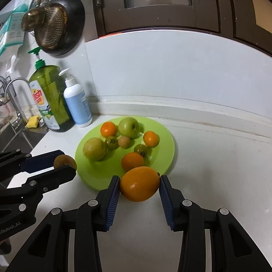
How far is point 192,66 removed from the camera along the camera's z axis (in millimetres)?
255

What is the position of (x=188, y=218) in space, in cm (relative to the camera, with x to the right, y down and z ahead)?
(3.1, 4.8, 6.0)

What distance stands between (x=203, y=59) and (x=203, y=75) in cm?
4.1

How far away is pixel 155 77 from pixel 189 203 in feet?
1.005

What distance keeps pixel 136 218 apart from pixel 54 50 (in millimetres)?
489

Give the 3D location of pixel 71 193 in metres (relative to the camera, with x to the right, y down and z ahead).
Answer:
(-0.131, 0.113, 0.217)

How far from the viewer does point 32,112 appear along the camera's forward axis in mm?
561

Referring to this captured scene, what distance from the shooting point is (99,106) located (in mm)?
407

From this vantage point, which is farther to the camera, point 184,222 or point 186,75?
point 186,75

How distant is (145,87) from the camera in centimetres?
33.7

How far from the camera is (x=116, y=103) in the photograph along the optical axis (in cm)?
38.2

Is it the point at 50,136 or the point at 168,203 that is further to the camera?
the point at 50,136

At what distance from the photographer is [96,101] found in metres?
0.411

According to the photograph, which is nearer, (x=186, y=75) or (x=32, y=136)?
(x=186, y=75)

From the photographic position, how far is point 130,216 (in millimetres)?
178

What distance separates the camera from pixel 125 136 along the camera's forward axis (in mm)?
279

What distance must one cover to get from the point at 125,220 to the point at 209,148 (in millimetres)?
236
